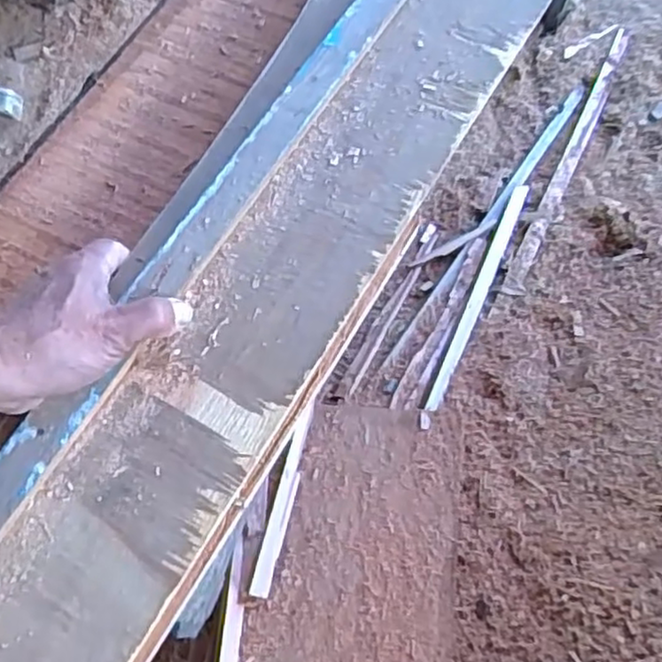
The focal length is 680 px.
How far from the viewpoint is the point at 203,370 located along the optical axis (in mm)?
416

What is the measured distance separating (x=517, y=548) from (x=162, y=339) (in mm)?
508

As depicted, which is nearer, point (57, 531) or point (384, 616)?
point (57, 531)

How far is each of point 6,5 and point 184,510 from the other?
4.097 ft

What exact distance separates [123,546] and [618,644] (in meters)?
0.497

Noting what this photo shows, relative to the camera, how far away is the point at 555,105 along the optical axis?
1.171m

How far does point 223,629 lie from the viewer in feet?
2.409

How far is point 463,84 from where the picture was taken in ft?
1.682

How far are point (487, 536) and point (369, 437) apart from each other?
178 millimetres

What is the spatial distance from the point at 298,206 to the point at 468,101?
156 mm

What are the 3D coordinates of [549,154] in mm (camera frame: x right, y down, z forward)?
(354, -288, 1126)

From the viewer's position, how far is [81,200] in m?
0.508

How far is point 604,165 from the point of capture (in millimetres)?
1116

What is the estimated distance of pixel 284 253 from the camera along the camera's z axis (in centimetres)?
44.8

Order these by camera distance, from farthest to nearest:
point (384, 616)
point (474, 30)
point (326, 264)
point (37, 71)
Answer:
point (37, 71)
point (384, 616)
point (474, 30)
point (326, 264)

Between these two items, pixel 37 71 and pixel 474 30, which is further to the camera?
pixel 37 71

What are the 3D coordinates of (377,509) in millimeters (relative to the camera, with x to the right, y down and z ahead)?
(53, 207, 792)

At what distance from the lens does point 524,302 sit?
3.202 feet

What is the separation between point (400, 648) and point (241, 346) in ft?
1.445

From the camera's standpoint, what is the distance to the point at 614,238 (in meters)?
1.012

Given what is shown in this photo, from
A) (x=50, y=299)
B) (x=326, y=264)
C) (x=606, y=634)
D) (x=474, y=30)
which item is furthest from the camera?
(x=606, y=634)

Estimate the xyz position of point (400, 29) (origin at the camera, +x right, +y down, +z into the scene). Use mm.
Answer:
(54, -236, 534)

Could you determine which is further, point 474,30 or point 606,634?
point 606,634
